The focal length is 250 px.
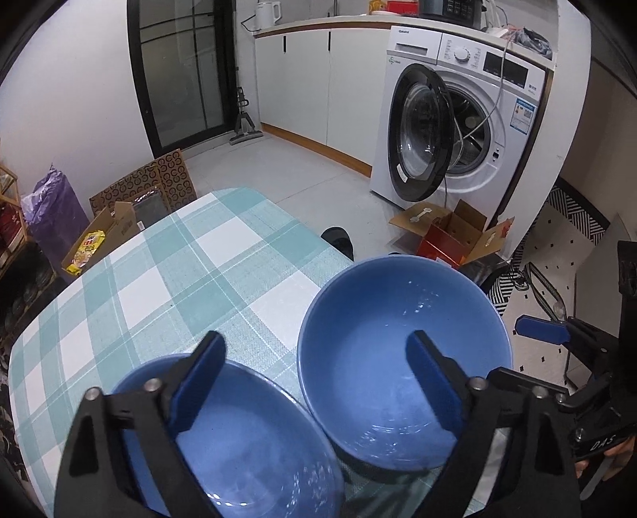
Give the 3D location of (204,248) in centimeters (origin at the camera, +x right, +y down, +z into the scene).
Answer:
(-16.3, -2.4, 32.7)

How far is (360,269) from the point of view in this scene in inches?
7.87

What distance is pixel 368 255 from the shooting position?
92.8 cm

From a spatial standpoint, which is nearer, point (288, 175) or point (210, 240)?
point (210, 240)

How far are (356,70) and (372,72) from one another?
95 millimetres

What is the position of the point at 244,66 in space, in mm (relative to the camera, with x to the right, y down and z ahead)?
(-534, -1463, 1306)

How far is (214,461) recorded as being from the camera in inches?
5.65

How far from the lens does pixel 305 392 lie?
0.430 feet

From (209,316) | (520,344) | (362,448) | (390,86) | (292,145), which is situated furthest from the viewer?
(292,145)

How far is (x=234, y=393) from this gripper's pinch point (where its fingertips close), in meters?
0.08

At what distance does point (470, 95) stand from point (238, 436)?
100.9 cm

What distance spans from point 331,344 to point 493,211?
2.927ft

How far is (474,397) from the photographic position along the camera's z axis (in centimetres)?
6.1

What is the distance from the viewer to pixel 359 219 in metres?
1.06

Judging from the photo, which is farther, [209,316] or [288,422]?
[209,316]

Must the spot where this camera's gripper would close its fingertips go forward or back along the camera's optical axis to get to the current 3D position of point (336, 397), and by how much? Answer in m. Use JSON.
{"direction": "forward", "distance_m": 0.048}

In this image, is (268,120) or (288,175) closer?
(288,175)

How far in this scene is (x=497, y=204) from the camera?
27.80 inches

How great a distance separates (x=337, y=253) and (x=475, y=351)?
21.0 cm

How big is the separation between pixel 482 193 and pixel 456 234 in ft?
0.71

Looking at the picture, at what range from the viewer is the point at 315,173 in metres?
1.33

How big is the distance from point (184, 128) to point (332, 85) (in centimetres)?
109.7

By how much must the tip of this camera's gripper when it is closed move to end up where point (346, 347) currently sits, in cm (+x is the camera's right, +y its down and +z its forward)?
(2.7, 4.1, 8.4)

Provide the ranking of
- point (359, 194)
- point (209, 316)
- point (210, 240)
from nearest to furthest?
point (209, 316)
point (210, 240)
point (359, 194)

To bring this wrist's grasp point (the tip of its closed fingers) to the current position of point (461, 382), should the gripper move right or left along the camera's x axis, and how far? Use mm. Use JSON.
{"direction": "right", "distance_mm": 52}

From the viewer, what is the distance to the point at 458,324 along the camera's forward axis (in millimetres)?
196

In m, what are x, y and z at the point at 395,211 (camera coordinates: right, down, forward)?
(0.373, -0.257, 1.110)
